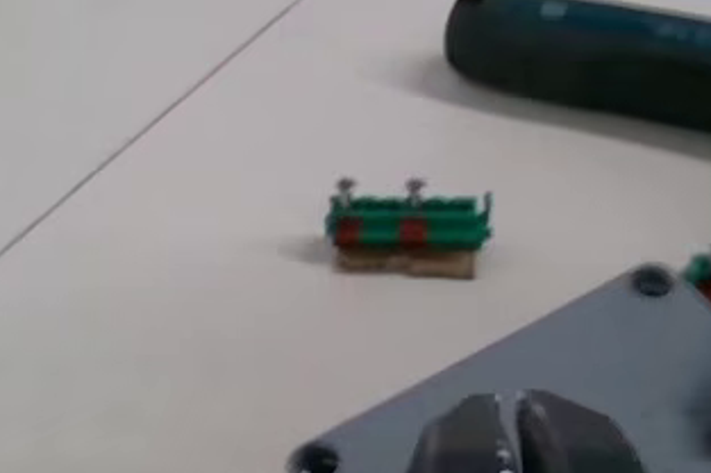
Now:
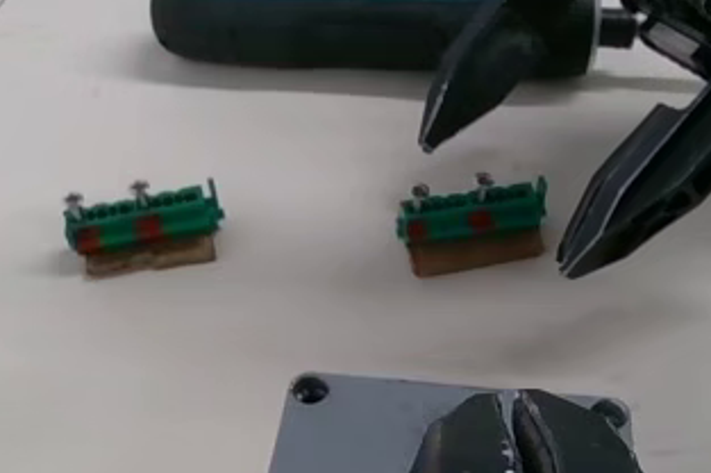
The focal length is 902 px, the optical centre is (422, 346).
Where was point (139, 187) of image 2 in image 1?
[414, 186]
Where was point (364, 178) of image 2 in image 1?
[645, 228]
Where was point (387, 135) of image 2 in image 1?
[678, 191]
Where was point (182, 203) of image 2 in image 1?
[454, 212]
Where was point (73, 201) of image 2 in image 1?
[345, 187]
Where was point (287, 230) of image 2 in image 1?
[555, 264]
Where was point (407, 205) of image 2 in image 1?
[701, 260]
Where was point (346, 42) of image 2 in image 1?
[646, 87]
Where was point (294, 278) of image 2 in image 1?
hidden
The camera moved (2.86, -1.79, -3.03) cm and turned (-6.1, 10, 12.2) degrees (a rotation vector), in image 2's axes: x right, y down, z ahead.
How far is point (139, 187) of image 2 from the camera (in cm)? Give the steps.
Match in image 1: (414, 186)
Lens distortion: small
Without the rotation = (414, 186) rotated by (6.1, -10, -12.2) degrees = (207, 104)
Disparity in y = 104 - 187 = -83 px
Pixels from centre = 104 - 346 = -242 px
Depth = (focal length · move down - pixels from centre · move ahead) / disparity = (902 · (-1.79) - (-242) · (-3.03)) / (-83) = (-1614.58 - 733.26) / (-83) = -2347.84 / (-83) = 28.3 cm
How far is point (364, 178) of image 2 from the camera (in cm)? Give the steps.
Match in image 1: (645, 228)
Lens distortion: small
Without the rotation = (645, 228) rotated by (6.1, -10, -12.2) degrees = (448, 105)
Disparity in x = 448 - 364 = 84 px
Pixels from centre = 448 - 422 = 26 px
Depth = (focal length · move right - pixels from centre · move ahead) / disparity = (902 · 2.86 - 26 · (-3.03)) / 84 = (2579.72 - (-78.78)) / 84 = 2658.5 / 84 = 31.6 cm
